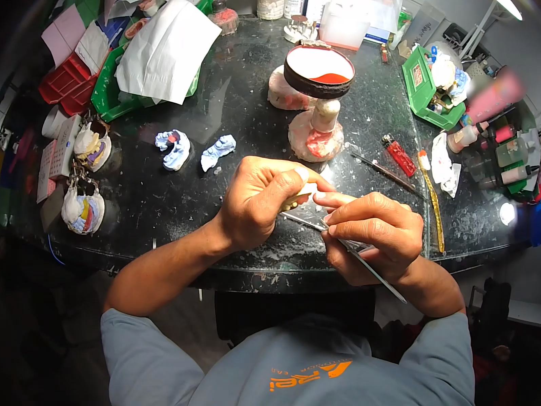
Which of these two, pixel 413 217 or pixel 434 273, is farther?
pixel 434 273

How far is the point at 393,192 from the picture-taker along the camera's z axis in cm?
30.0

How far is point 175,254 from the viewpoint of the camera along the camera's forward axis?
20.7 centimetres

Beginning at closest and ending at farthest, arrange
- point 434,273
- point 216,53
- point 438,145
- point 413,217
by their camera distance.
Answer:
point 413,217 < point 434,273 < point 438,145 < point 216,53

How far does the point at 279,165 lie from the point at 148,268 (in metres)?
0.191

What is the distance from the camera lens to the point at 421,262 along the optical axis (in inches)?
8.31

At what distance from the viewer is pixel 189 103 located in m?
0.324

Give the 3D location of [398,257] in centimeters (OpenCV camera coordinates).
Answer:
(10.9, 4.6, 14.9)

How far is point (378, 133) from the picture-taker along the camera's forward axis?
1.035 feet

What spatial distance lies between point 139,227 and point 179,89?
0.219 metres

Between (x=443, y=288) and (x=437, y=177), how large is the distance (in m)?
0.204

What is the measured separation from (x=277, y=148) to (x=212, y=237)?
0.561 feet

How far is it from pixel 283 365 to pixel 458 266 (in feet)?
1.276

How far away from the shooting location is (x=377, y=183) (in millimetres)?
301

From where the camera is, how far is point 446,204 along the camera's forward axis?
297 millimetres

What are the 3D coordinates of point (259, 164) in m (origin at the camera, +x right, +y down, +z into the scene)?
(-0.011, -0.035, 0.187)

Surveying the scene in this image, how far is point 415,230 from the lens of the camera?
149mm

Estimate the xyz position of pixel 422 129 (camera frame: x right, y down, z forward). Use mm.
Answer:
(307, -154, 320)

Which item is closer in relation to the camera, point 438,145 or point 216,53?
point 438,145

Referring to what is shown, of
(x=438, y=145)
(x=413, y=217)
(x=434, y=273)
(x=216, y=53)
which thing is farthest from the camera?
(x=216, y=53)

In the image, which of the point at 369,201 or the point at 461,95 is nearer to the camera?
the point at 369,201

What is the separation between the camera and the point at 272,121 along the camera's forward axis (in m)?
0.314

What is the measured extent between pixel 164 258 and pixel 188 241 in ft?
0.130
